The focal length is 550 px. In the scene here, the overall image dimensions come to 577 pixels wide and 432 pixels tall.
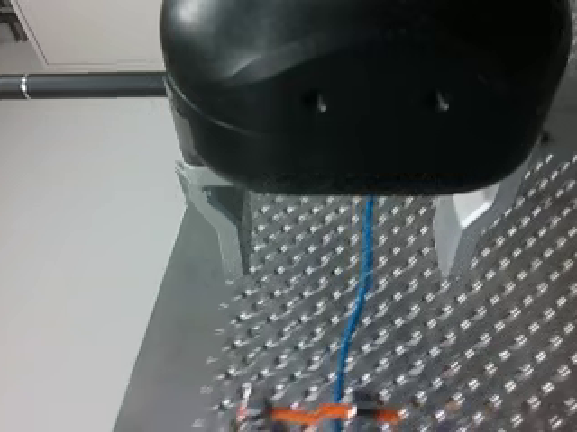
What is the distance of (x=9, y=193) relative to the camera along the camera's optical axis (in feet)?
5.239

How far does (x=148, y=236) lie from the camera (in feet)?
4.682

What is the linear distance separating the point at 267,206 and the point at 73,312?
1032mm

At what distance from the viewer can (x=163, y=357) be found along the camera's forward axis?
1.135 feet

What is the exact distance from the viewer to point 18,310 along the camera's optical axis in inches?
52.05

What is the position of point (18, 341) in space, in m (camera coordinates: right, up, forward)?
(-0.613, -0.286, 1.263)

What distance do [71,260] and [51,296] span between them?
0.351ft

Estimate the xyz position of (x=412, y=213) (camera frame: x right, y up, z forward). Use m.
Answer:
(0.092, 0.002, 0.407)

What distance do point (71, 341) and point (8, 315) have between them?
0.186m

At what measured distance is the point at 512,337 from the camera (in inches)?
12.80

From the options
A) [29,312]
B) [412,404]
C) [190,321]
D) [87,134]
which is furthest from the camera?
[87,134]

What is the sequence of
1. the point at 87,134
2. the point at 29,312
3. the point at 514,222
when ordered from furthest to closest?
the point at 87,134
the point at 29,312
the point at 514,222

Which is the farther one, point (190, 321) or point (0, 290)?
point (0, 290)

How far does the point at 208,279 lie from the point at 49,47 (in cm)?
182.8

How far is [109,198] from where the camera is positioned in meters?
1.533

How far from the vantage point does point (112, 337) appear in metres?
1.258

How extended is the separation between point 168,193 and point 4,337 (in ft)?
1.738

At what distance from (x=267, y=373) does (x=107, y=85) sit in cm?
44.2

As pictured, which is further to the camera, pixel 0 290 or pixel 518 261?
pixel 0 290

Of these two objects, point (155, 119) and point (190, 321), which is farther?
point (155, 119)

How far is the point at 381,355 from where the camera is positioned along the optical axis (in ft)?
1.074

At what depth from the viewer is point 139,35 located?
6.085ft

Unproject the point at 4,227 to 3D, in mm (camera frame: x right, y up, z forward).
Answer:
(-766, -32, 1507)
